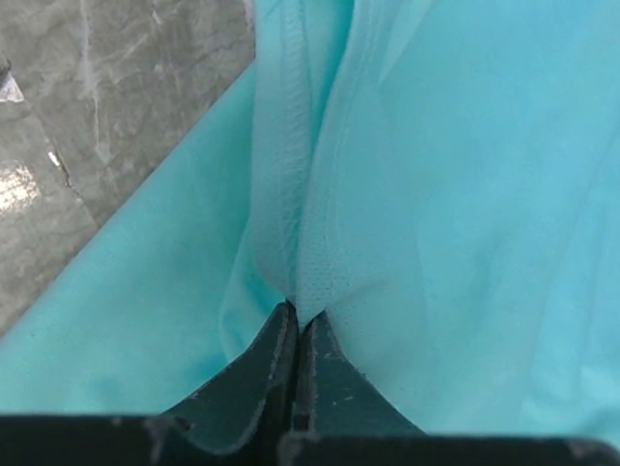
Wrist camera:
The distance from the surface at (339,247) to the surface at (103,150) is 10.7 cm.
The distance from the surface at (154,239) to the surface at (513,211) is 16.1 cm.
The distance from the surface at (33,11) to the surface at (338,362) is 17.4 cm.
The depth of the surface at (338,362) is 10.3 cm.
